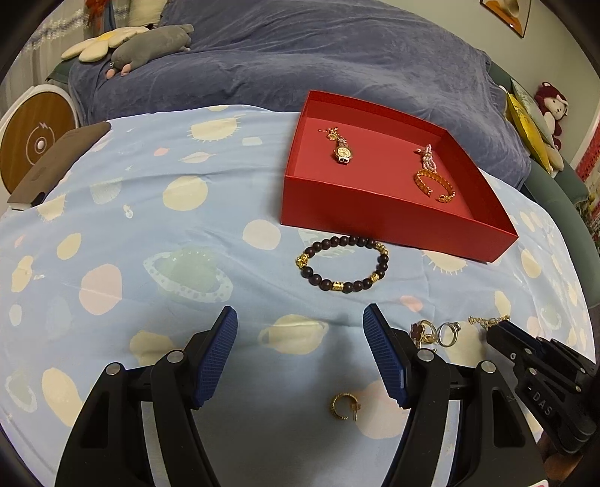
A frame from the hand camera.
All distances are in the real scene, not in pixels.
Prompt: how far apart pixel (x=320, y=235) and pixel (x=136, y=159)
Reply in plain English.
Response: Measured in 3D, the distance from pixel (x=320, y=235) to pixel (x=136, y=159) is 238 millimetres.

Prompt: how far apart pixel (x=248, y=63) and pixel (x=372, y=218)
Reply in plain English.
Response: Measured in 3D, the distance from pixel (x=248, y=63) to pixel (x=372, y=218) is 789 millimetres.

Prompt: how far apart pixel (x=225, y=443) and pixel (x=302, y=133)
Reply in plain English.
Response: Measured in 3D, the distance from pixel (x=225, y=443) to pixel (x=302, y=133) is 325 millimetres.

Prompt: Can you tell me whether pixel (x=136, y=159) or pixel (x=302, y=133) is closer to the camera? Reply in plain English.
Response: Of pixel (x=136, y=159) and pixel (x=302, y=133), the one in front from the camera's view is pixel (x=136, y=159).

